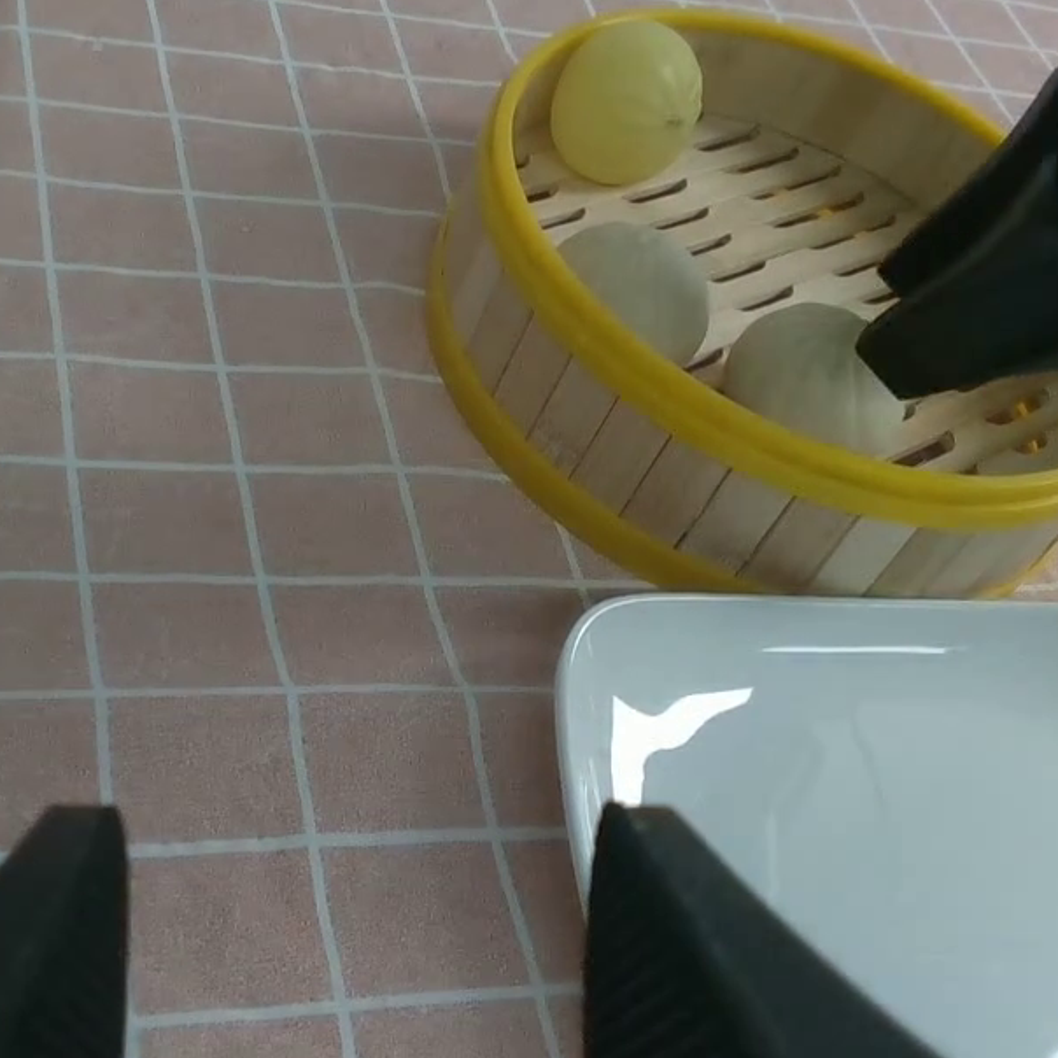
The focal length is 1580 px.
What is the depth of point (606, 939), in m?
0.107
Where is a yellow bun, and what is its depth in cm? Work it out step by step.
Position in the image: (631, 84)
Edges: (600, 183), (654, 22)
Size in the image = √((654 − 600)² + (183 − 22)²) = 170 px
Real size ≈ 5.4 cm
Distance = focal length × real size ÷ size in the image = 1580 × 5.4 ÷ 170 = 50.2 cm
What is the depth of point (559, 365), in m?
0.445
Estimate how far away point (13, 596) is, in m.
0.391
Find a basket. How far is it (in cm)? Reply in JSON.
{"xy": [710, 500], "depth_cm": 44.5}
